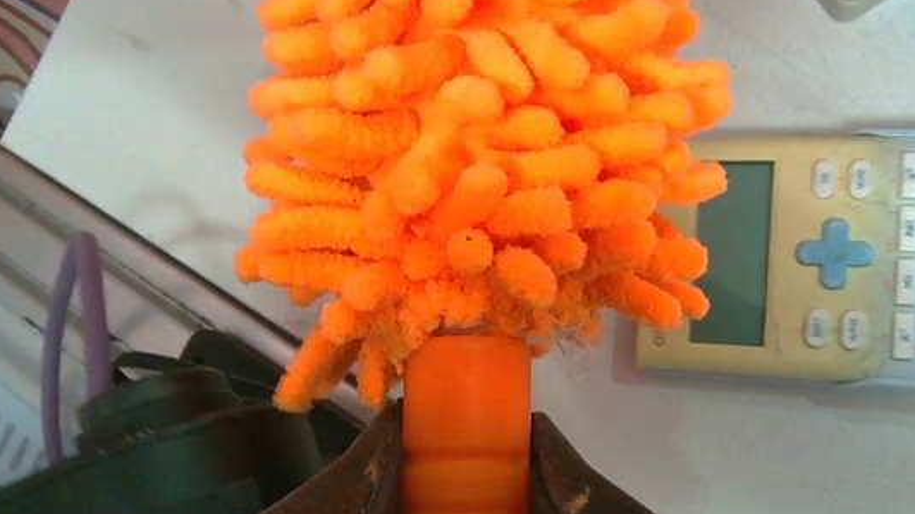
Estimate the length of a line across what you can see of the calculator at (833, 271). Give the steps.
Real span ≈ 7.6 cm
Edge pixels: (833, 136), (833, 380)
Span in pixels = 380 - 136 = 244 px
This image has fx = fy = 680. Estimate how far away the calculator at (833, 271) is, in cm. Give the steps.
Distance from the camera = focal length · real span / span in pixels = 680 · 7.6 / 244 = 21.2 cm
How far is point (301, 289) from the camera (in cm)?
12.6
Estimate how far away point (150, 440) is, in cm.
12.6
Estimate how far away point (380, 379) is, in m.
0.129
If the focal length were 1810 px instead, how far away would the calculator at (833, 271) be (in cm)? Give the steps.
Distance from the camera = focal length · real span / span in pixels = 1810 · 7.6 / 244 = 56.4 cm
